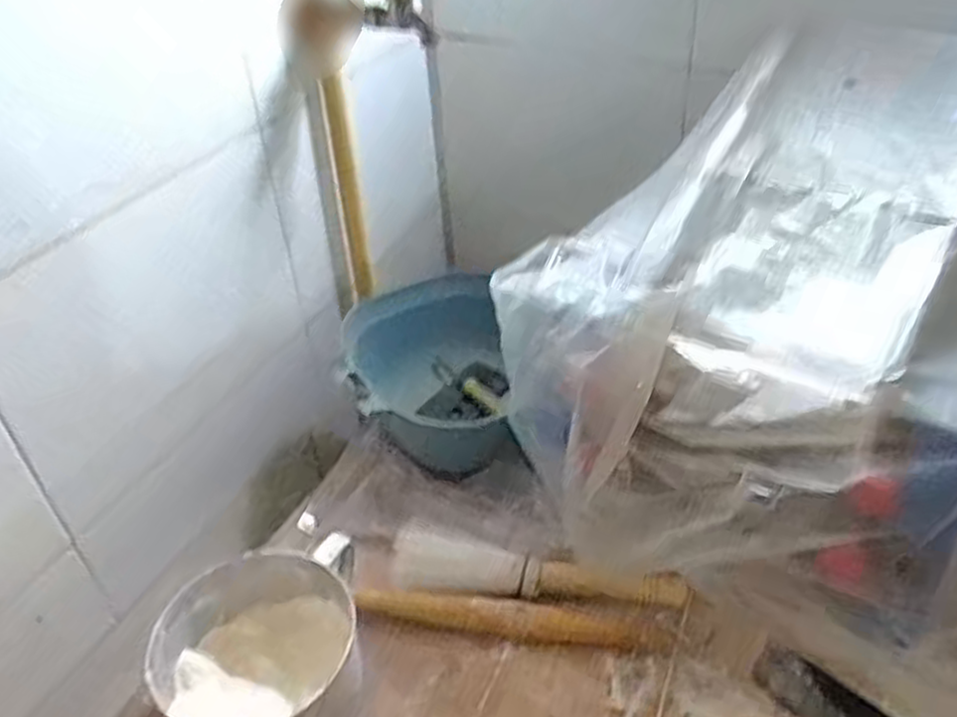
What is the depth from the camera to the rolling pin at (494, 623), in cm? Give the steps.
Edge pixels: (353, 600), (674, 640)
Real span across the line of sight ≈ 27.1 cm
Span in pixels = √((674 - 353)² + (640 - 600)²) = 323 px
Focal length ≈ 800 px
Distance from the camera = focal length · real span / span in pixels = 800 · 27.1 / 323 = 67.1 cm
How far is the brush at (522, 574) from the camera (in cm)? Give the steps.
Edge pixels: (392, 554), (684, 582)
Real span across the line of sight ≈ 25.6 cm
Span in pixels = √((684 - 392)² + (582 - 554)²) = 293 px
Distance from the camera = focal length · real span / span in pixels = 800 · 25.6 / 293 = 69.9 cm
